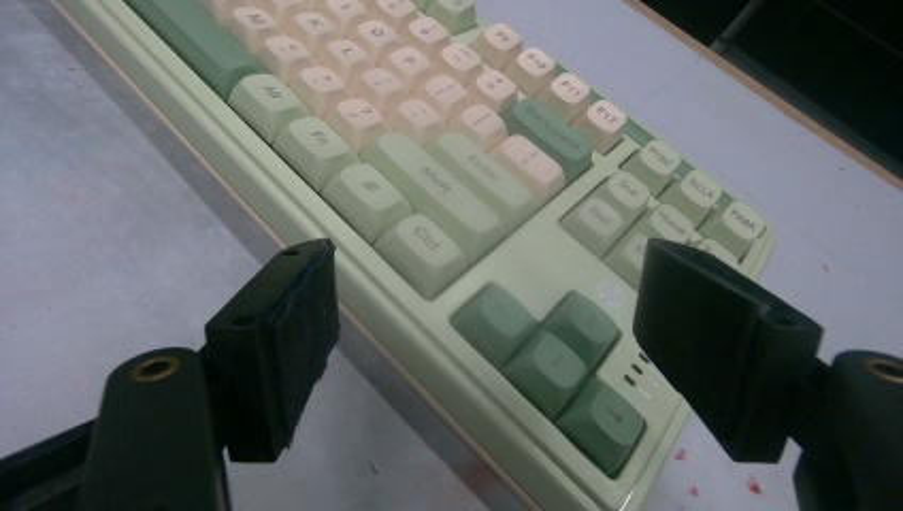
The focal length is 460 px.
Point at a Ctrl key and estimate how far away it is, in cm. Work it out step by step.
Position in the image: (418, 250)
Endpoints: (394, 226), (450, 281)
Size in pixels = sqrt((450 - 394)**2 + (281 - 226)**2) = 78 px
Real size ~ 2.2 cm
Distance from the camera = focal length * real size / size in pixels = 460 * 2.2 / 78 = 13.0 cm
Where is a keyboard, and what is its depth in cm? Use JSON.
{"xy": [403, 135], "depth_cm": 15.8}
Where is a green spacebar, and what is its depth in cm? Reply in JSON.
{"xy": [184, 24], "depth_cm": 15.4}
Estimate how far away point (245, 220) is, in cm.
15.0
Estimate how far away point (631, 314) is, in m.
0.145
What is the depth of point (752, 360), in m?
0.068
